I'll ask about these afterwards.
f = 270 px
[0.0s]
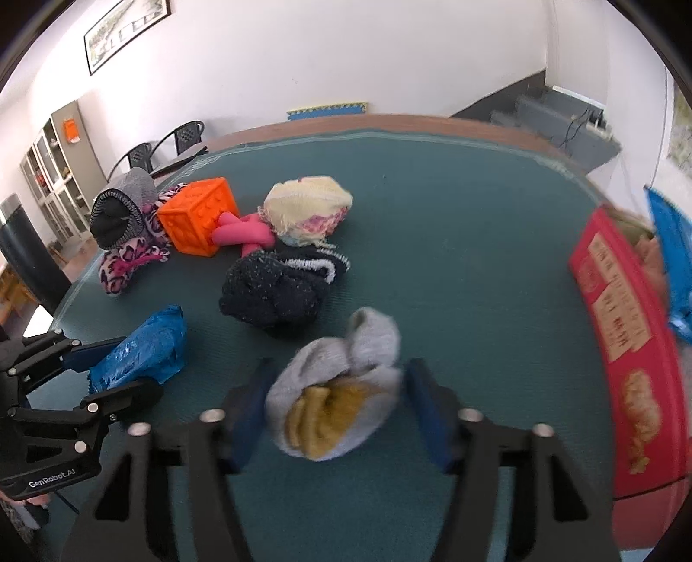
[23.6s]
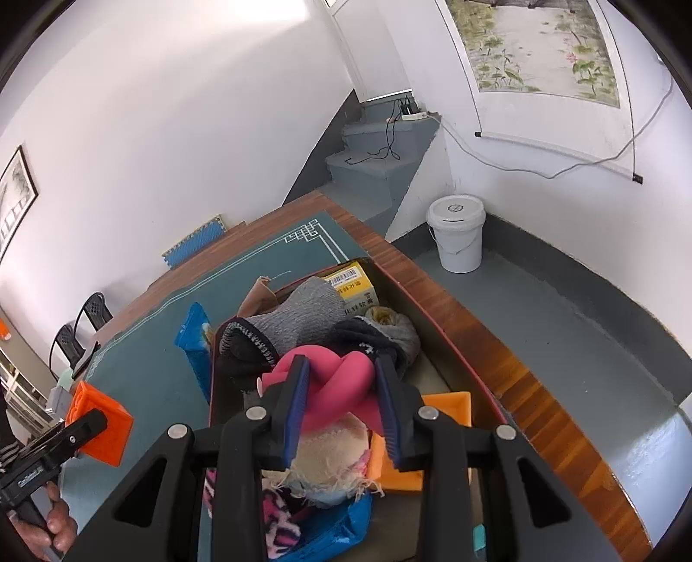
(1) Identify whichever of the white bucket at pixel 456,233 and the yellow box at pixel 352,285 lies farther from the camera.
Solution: the white bucket
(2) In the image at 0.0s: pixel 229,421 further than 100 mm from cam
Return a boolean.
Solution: false
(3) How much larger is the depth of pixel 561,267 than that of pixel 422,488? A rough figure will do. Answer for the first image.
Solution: ~71 mm
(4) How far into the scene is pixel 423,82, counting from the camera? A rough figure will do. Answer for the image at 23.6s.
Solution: ~1003 mm
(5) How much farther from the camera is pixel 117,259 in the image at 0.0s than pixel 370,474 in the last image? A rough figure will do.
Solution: 78 mm
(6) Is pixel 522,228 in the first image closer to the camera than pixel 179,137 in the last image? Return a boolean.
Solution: true
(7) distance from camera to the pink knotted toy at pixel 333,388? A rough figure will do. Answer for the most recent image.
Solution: ~100 mm
